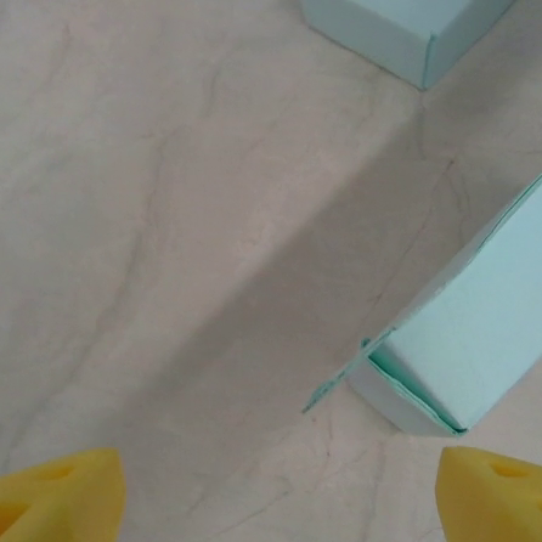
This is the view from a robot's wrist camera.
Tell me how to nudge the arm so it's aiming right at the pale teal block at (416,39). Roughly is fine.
right by 8 centimetres, up by 8 centimetres
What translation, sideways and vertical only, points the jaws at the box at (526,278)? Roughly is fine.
right by 8 centimetres, up by 1 centimetre
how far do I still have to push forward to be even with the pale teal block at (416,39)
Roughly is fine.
roughly 24 centimetres
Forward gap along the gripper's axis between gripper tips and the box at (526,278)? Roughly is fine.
roughly 7 centimetres
